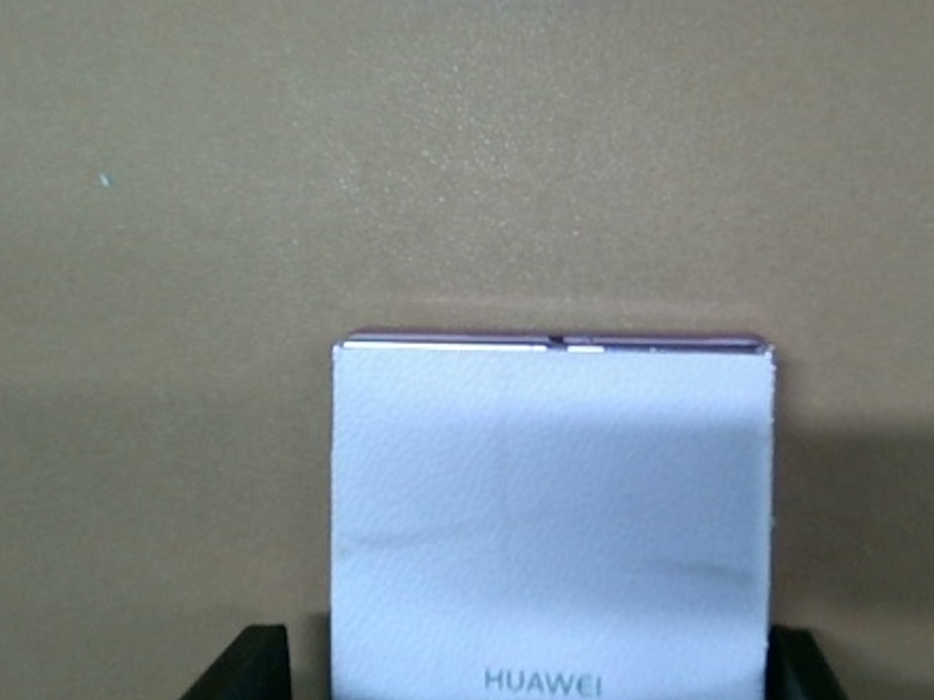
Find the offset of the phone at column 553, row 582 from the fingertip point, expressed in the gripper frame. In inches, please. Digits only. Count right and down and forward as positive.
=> [0.2, -1.0, -1.1]
